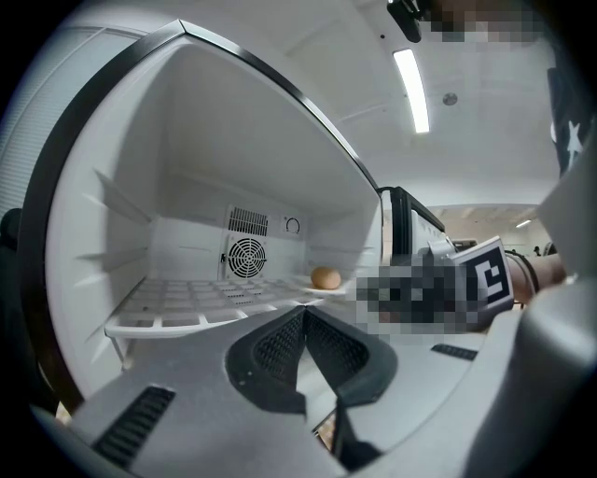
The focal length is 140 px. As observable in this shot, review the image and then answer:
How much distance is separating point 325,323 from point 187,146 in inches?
8.96

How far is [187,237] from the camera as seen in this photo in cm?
20.2

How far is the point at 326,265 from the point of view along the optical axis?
1.155ft

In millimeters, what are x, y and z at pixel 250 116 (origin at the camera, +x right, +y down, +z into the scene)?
(-48, -118, 107)

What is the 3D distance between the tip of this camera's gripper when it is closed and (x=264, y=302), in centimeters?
7.2

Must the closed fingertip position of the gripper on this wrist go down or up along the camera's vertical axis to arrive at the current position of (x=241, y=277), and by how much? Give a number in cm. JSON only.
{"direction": "down", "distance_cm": 2.6}

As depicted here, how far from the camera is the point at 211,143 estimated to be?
0.130 metres

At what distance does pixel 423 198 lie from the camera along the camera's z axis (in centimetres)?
150.4

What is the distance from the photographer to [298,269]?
388 millimetres

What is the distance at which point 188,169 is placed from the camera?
17.0 cm

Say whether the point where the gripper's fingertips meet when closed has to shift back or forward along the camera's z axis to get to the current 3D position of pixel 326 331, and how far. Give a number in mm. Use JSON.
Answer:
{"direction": "back", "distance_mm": 31}

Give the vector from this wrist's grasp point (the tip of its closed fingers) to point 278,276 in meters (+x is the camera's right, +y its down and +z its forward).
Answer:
(-0.062, 0.042, 0.229)

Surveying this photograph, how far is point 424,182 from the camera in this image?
1.468 m

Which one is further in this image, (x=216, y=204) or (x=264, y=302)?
(x=216, y=204)

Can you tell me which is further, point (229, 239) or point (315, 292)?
point (229, 239)

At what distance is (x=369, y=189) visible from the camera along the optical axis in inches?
9.66

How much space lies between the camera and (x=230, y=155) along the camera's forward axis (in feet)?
0.517

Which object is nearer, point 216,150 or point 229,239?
point 216,150

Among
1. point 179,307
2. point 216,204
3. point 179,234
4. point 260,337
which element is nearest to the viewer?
point 260,337

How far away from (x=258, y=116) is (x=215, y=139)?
60mm

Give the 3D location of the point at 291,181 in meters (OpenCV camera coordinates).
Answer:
(-0.015, -0.098, 0.232)

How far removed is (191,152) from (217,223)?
134 mm

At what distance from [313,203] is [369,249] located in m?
0.162

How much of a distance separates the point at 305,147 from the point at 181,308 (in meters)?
0.217

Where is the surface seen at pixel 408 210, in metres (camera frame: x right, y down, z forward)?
(0.227, -0.059, 0.252)

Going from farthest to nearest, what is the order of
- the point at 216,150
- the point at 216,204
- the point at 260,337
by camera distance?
1. the point at 216,204
2. the point at 216,150
3. the point at 260,337

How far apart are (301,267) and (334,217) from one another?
16.5 centimetres
